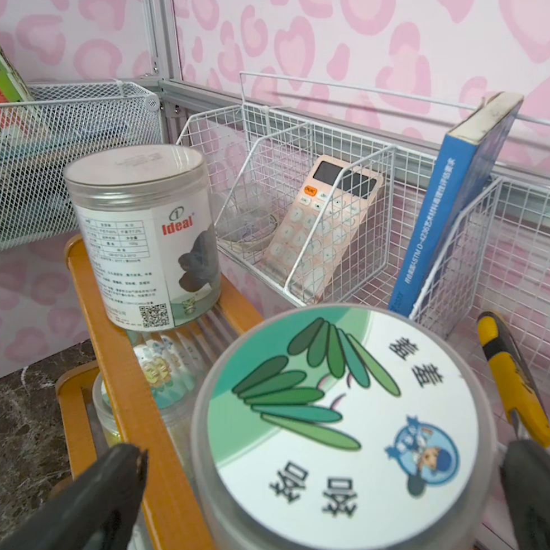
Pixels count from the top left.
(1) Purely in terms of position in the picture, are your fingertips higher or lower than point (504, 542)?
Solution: higher
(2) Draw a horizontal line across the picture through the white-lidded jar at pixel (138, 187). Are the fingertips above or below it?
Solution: below
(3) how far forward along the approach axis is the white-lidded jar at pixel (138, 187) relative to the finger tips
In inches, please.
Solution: 5.7
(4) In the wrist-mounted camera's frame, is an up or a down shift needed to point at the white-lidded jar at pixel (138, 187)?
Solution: up
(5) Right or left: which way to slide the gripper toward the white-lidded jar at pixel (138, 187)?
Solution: left
